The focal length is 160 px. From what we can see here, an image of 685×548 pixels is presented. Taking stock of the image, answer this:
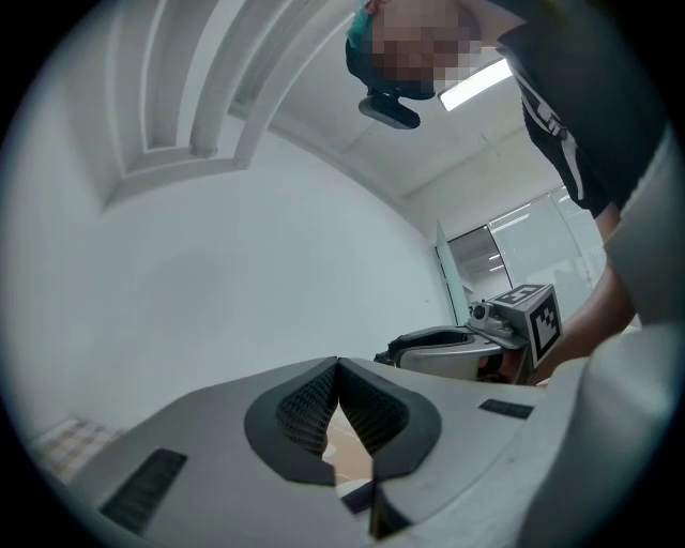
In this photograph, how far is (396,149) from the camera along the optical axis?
2027 millimetres

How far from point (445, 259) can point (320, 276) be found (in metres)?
2.314

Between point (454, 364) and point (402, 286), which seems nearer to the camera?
point (454, 364)

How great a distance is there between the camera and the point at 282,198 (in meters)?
0.809

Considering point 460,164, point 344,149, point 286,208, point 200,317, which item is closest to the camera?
point 200,317

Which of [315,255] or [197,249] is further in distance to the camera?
[315,255]

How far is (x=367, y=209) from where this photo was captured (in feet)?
4.747

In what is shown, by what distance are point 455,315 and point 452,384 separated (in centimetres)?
282.2

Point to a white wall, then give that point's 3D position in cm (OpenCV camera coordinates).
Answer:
(215, 279), at (-45.4, 2.3, 48.8)

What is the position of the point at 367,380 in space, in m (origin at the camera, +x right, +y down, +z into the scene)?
(0.012, 0.053, 0.070)

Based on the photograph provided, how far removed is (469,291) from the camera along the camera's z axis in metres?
2.243

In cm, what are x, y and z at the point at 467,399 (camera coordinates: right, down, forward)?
(4.5, 4.6, 4.1)

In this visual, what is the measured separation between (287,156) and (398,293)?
134.1 cm

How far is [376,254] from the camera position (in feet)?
4.120

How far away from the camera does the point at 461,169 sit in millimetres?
2185

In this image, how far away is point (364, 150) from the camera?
80.35 inches

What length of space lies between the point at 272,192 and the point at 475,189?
3.056m

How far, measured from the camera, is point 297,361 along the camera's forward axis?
1.914 ft
